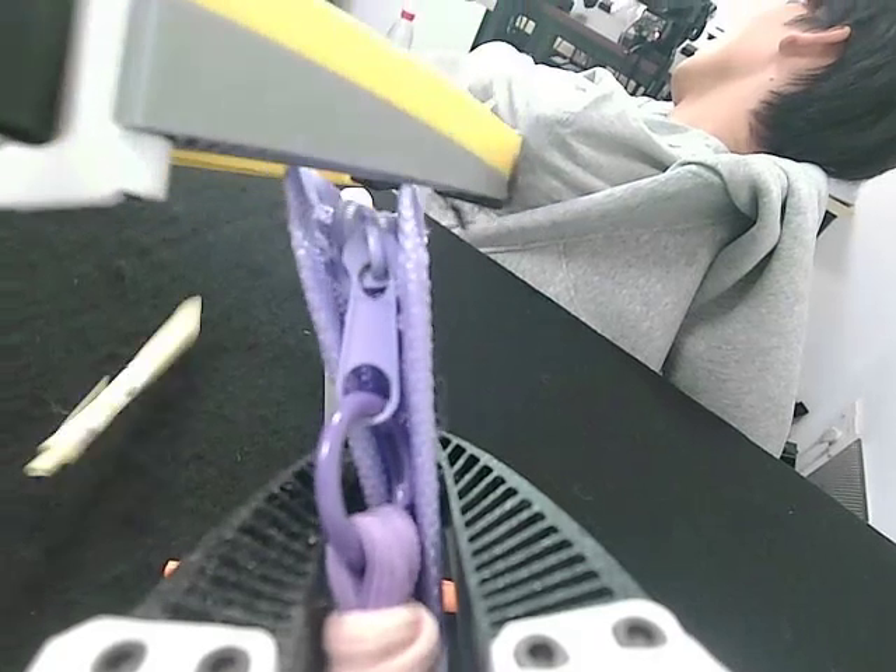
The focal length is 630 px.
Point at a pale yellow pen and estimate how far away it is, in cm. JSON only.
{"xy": [116, 391], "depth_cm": 31.3}
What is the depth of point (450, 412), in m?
0.393
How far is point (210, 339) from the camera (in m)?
0.368
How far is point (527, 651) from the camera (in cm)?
7.3
